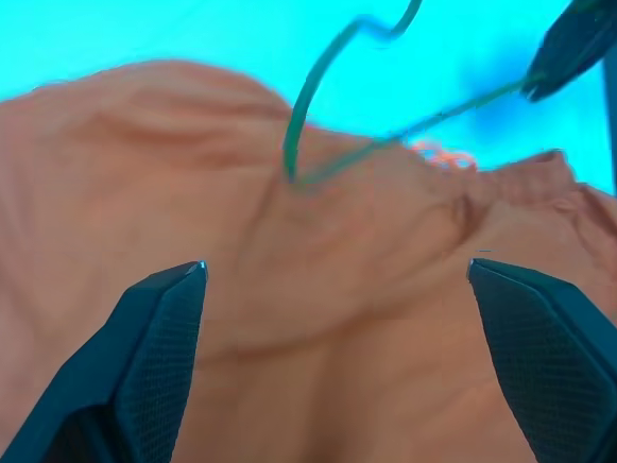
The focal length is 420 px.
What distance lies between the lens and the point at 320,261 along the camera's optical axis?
0.686 ft

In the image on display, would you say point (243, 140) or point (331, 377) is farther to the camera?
point (243, 140)

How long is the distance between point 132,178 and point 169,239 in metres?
0.044

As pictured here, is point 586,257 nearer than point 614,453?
No

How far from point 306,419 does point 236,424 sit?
28 mm

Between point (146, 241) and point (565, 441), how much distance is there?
0.603ft

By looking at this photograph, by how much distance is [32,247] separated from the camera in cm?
20.0

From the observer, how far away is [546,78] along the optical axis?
11.06 inches

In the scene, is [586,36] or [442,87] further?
[442,87]

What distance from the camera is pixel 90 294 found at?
189 mm

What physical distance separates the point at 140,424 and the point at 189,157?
0.187 m

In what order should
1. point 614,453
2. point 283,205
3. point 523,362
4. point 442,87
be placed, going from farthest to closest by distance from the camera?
point 442,87 > point 283,205 > point 523,362 > point 614,453

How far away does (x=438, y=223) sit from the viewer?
0.783ft

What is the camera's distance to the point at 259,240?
0.210 m

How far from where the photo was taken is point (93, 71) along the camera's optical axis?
30.1cm

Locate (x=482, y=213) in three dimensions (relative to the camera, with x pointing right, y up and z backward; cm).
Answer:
(10.3, 1.0, -24.8)

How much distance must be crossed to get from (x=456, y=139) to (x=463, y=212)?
86 mm

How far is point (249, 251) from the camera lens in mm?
206

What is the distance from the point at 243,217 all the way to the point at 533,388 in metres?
0.162

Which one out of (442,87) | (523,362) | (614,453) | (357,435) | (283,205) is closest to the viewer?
(614,453)

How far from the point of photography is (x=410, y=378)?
183 millimetres

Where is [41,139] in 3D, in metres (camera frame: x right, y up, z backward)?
(-0.149, 0.051, -0.231)

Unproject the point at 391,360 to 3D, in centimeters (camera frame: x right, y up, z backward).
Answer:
(3.7, -5.8, -18.6)
